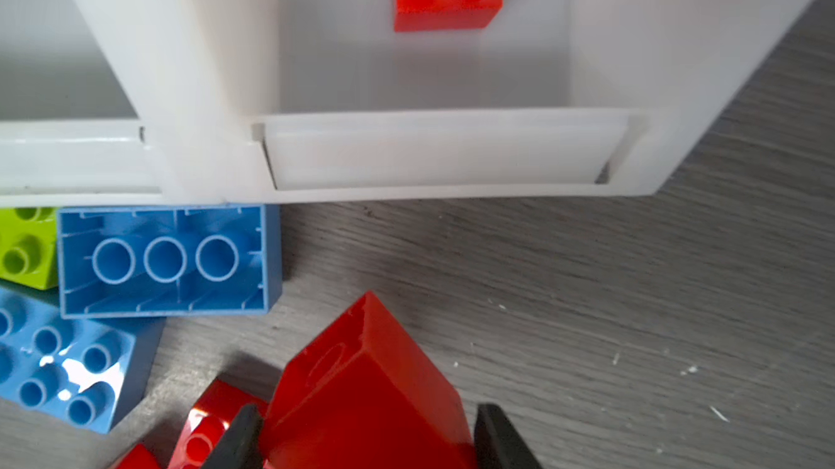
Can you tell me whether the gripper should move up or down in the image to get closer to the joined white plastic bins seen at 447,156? up
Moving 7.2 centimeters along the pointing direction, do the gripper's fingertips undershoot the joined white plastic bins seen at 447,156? no
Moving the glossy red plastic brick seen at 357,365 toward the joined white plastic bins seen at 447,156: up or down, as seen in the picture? up
